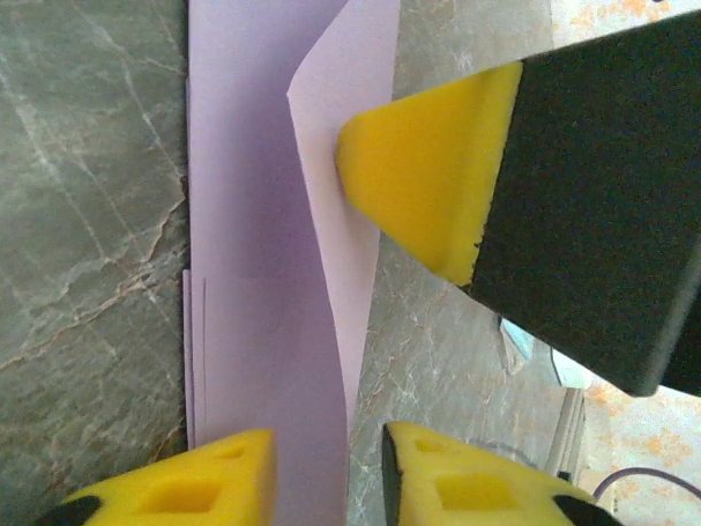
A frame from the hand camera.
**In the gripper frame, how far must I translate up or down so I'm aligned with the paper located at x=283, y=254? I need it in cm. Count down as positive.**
-3.4

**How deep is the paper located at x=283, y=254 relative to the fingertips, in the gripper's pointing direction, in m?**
0.022

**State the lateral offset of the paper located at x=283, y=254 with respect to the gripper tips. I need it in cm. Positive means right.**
-1.1

